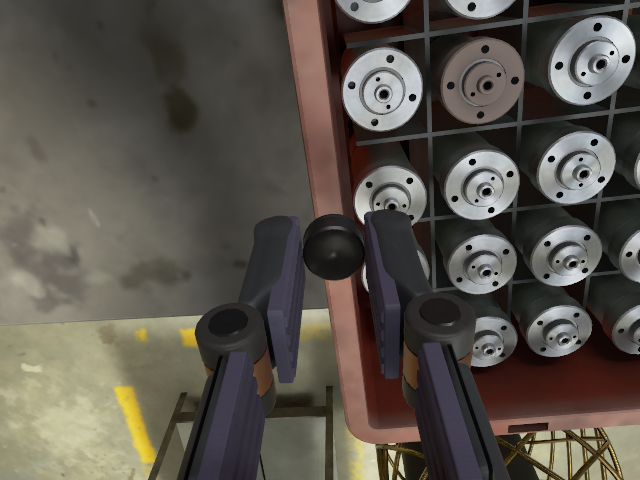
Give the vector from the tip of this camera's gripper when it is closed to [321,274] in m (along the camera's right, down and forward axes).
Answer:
(-0.004, 0.001, 0.011)

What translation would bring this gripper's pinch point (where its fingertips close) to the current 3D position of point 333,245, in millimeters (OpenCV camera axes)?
(0, -8, 6)

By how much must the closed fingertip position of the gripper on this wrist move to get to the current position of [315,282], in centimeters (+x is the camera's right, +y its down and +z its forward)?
(-0.7, 2.1, 20.9)

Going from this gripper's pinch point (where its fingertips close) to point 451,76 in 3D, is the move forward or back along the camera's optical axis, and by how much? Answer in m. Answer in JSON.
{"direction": "forward", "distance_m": 0.052}

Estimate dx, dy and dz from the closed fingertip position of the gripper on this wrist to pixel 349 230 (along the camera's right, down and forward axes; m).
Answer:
(0.005, -0.013, 0.004)

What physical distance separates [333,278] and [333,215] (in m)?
0.020

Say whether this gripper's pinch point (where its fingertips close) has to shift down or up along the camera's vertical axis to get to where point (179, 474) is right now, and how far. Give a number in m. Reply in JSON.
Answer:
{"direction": "down", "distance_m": 0.031}

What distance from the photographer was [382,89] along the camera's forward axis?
18.4 cm

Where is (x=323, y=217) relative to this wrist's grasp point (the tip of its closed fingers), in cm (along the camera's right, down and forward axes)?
(-0.3, -1.7, 1.1)

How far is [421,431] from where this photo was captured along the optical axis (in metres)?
0.099

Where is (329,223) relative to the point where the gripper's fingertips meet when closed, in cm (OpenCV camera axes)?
(-0.1, -1.5, 0.6)

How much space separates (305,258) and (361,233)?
2.0 cm

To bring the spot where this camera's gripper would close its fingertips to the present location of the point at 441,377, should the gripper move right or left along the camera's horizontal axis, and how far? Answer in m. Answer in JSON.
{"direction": "right", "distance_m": 0.018}

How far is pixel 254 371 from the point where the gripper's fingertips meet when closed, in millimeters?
42

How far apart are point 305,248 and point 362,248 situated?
0.056 feet

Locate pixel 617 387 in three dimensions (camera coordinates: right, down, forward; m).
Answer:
(0.156, 0.077, 0.247)

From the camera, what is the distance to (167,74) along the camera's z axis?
28.1cm

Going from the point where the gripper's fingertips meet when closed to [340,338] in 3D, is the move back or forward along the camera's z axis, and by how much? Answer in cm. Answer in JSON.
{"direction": "forward", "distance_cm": 8.1}

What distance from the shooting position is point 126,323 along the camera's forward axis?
4.541 ft

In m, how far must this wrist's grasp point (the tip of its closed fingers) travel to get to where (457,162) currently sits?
0.098
